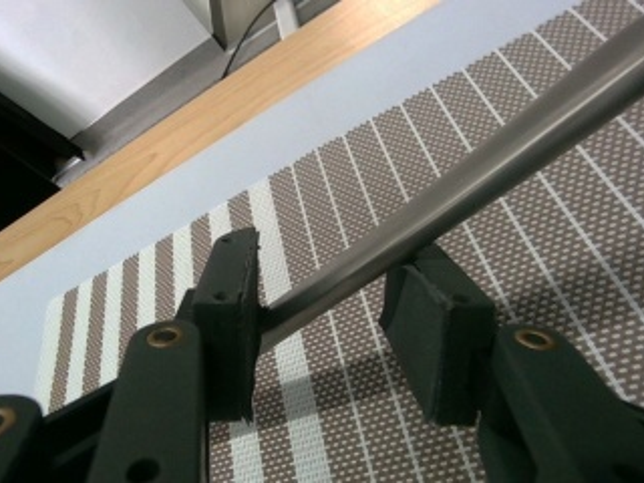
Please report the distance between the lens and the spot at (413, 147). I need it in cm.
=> 17 cm
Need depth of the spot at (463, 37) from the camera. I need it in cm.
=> 18 cm
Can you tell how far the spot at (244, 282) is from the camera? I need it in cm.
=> 8 cm
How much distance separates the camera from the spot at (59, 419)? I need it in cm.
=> 6 cm
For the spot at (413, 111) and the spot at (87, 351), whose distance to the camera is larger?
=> the spot at (87, 351)
